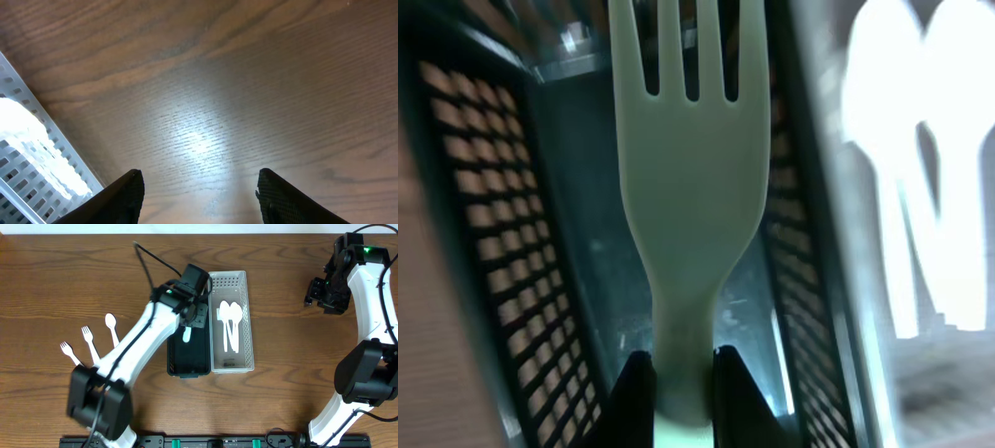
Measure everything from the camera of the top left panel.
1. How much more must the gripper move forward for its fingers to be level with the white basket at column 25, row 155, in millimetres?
97 millimetres from the fingertips.
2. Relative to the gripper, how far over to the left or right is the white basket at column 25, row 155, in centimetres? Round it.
18 centimetres to the left, more or less.
